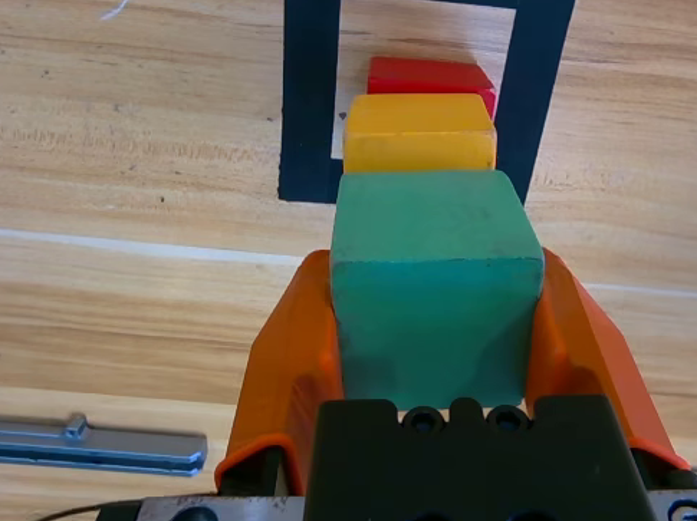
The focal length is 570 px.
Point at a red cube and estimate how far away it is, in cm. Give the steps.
Pixel: (428, 78)
Opposite edges: (370, 69), (494, 92)
Apparent size = sqrt((494 - 370)^2 + (92 - 69)^2) = 126 px
Physical size ≈ 4.3 cm
Distance = focal length * physical size / apparent size = 570 * 4.3 / 126 = 19.5 cm
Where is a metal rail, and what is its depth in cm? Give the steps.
Pixel: (63, 442)
Opposite edges: (68, 466), (72, 415)
Apparent size = sqrt((72 - 68)^2 + (466 - 415)^2) = 51 px
Physical size ≈ 2.6 cm
Distance = focal length * physical size / apparent size = 570 * 2.6 / 51 = 29.1 cm
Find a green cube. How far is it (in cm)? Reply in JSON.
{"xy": [428, 283], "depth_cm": 11.1}
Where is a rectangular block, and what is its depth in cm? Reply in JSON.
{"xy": [420, 135], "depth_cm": 13.7}
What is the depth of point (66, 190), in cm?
23.2
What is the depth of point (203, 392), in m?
0.285
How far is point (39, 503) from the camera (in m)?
0.323
